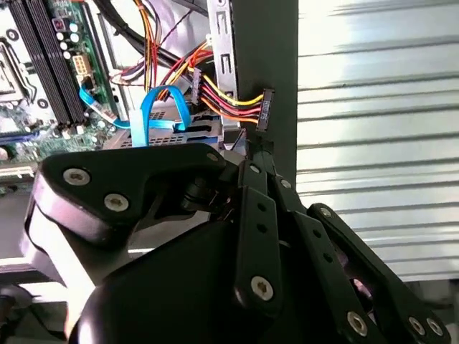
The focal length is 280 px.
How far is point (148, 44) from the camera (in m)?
0.250
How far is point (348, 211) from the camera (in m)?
0.449
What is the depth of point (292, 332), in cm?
6.8
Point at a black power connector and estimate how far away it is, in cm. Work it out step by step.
Position in the image: (265, 109)
Edge pixels: (261, 131), (269, 89)
Apparent span = √((269 − 261)² + (131 − 89)²) = 43 px
Physical span ≈ 2.4 cm
Distance from the camera = focal length × physical span ÷ apparent span = 280 × 2.4 ÷ 43 = 15.6 cm
